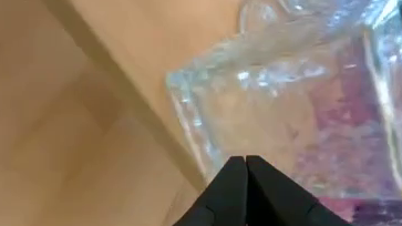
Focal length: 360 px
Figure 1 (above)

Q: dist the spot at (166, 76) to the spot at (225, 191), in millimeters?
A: The distance from the spot at (166, 76) to the spot at (225, 191) is 59 millimetres.
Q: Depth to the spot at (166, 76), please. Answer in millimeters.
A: Judging by eye, the spot at (166, 76) is 127 millimetres from the camera.
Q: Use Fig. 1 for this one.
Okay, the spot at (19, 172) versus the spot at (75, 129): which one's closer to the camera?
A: Between the spot at (19, 172) and the spot at (75, 129), the one more in the foreground is the spot at (19, 172).
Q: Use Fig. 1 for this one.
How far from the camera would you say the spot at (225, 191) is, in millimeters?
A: The depth of the spot at (225, 191) is 79 millimetres.
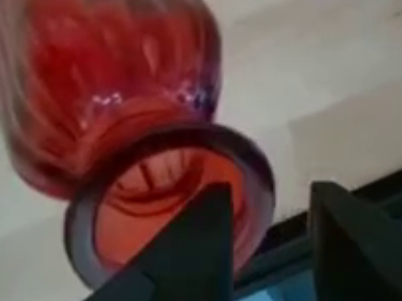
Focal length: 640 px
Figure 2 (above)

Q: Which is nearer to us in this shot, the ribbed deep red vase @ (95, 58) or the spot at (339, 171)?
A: Between the ribbed deep red vase @ (95, 58) and the spot at (339, 171), the one closer to the camera is the ribbed deep red vase @ (95, 58).
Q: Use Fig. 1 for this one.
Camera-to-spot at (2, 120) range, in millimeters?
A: The depth of the spot at (2, 120) is 220 millimetres.
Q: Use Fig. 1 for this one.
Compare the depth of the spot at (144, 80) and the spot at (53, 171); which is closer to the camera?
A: Looking at the spot at (144, 80) and the spot at (53, 171), what sits nearer the lens is the spot at (144, 80).
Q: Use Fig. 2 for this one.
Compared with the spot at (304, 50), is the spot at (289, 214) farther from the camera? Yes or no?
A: yes
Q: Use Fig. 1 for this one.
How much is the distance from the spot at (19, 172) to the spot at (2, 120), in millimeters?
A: The segment joining the spot at (19, 172) and the spot at (2, 120) has a length of 34 millimetres.
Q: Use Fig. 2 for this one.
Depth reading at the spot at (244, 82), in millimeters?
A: The scene depth at the spot at (244, 82) is 225 millimetres.
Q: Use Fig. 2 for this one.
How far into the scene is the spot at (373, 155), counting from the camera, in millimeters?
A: The range from the camera to the spot at (373, 155) is 269 millimetres.
